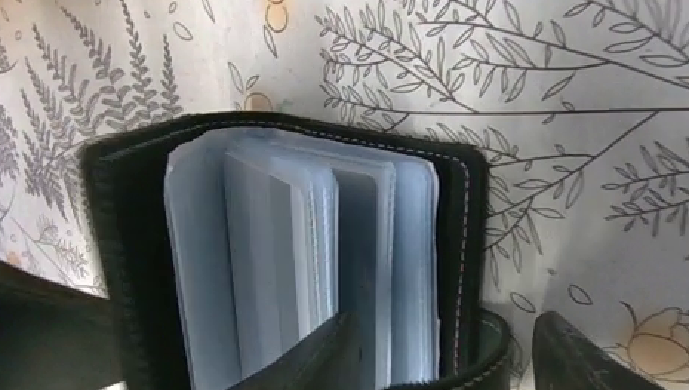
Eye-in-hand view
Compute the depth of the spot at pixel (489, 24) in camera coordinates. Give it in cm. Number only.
14.0
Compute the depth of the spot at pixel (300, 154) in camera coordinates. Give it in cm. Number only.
14.3
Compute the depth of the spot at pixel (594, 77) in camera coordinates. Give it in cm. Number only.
12.5
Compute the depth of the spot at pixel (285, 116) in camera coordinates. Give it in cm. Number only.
18.5
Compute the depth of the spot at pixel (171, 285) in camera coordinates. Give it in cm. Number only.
14.8
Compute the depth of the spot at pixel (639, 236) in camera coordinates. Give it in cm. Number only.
12.5
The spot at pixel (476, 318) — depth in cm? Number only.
15.3
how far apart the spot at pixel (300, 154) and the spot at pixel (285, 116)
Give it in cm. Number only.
4.5
